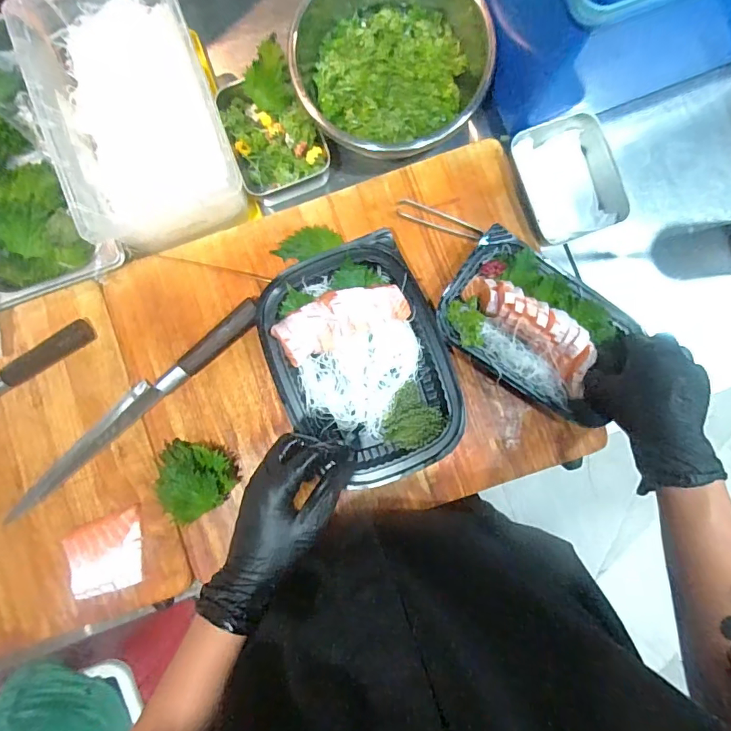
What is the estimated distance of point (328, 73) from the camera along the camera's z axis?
0.529 m

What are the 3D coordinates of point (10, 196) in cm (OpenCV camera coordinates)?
(-42.2, -20.1, 54.0)

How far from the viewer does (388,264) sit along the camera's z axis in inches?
19.48

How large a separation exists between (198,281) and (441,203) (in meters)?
0.292

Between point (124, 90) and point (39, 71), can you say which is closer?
point (39, 71)

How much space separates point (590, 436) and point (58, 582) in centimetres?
62.9

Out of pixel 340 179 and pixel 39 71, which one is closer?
pixel 39 71

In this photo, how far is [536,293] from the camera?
490 mm

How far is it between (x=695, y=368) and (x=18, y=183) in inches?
30.27

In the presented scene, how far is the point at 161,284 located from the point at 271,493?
0.948ft

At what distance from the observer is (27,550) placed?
52.4cm

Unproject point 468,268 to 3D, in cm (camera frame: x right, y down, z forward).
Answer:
(11.0, -10.4, 48.6)

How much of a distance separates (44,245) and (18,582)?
15.69 inches

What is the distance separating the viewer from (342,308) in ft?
1.590

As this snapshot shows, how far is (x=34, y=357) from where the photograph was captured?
525 mm

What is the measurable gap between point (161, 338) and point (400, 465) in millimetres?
310

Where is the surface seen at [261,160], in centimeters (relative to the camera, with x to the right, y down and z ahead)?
(-12.6, -24.8, 54.7)

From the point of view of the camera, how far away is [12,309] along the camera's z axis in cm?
52.0

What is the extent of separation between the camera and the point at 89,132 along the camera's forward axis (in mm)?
503

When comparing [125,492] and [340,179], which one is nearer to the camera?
[125,492]

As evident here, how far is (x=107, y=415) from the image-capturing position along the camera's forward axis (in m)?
0.518
